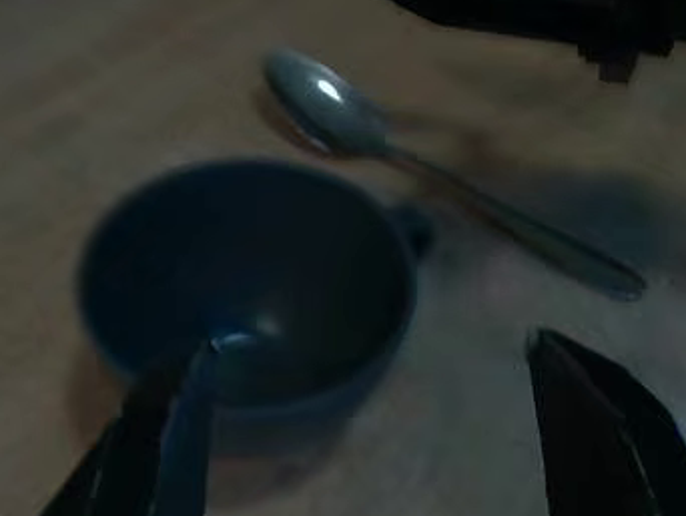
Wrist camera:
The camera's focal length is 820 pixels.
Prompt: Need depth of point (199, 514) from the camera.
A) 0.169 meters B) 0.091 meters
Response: B

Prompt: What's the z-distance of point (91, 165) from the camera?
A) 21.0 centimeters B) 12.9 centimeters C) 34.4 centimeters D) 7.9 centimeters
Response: C

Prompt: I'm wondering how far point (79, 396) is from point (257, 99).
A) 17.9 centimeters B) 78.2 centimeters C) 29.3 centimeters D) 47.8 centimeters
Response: A

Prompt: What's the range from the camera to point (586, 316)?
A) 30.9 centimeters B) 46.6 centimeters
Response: A

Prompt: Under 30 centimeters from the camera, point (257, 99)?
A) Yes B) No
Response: B

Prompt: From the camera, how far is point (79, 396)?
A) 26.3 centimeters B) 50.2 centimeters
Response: A

